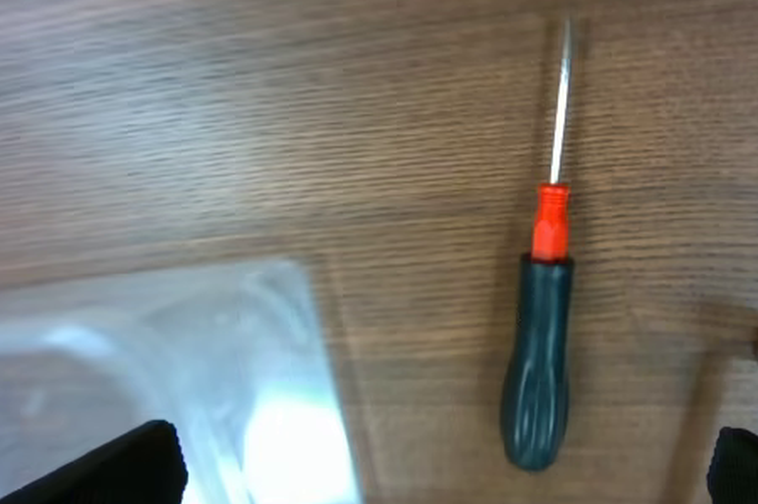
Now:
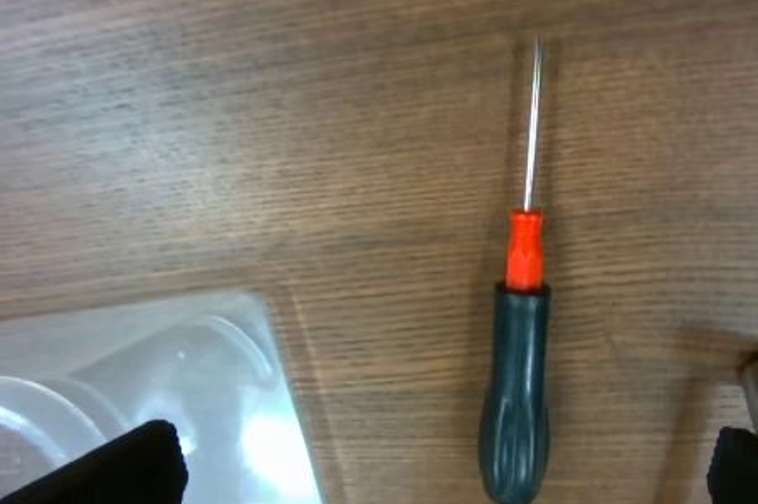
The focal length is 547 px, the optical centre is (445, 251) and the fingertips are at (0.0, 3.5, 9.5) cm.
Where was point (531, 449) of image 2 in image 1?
[551, 417]
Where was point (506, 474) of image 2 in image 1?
[526, 441]
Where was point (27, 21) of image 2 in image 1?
out of view
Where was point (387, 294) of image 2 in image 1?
[416, 264]
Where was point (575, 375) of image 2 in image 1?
[595, 347]
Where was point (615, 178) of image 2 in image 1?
[640, 155]
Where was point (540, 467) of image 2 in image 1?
[558, 435]
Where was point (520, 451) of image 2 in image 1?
[540, 419]
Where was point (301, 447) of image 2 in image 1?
[334, 411]
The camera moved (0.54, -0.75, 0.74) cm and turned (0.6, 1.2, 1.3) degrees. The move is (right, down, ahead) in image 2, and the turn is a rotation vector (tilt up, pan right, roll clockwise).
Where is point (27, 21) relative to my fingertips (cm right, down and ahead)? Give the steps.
In image 1: out of view, so can't triangulate
Depth by eye ≈ 17.8 cm
Right of the camera ≈ -13.8 cm
Down from the camera ≈ -7.6 cm
From the fingertips = (right, down, depth) - fingertips = (-13.8, -7.6, 17.8) - (0.0, 3.5, 9.5) = (-13.8, -11.1, 8.3) cm
Between the fingers? no
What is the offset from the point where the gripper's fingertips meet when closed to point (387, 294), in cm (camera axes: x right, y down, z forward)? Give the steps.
In image 1: (416, 264)
Lens distortion: small
Corrected for the turn = (416, 264) rotated by (-0.6, -1.2, -1.3) degrees = (405, 271)
Shift in y = 271 - 294 = -23 px
Pixels from centre = 271 - 251 = 20 px
Depth = (focal length × move down - pixels from centre × move ahead) / shift = (547 × (-0.75) - 20 × 0.74) / (-23) = (-410.25 - 14.8) / (-23) = -425.05 / (-23) = 18.5 cm
Right of the camera = (x - centre x) × depth / focal length = (387 - 445) × 18.5 / 547 = -2.0 cm
Down from the camera = (y - centre y) × depth / focal length = (294 - 251) × 18.5 / 547 = 1.5 cm
From the fingertips = (right, down, depth) - fingertips = (-2.0, 1.5, 18.5) - (0.0, 3.5, 9.5) = (-2.0, -2.0, 9.0) cm
Between the fingers? no
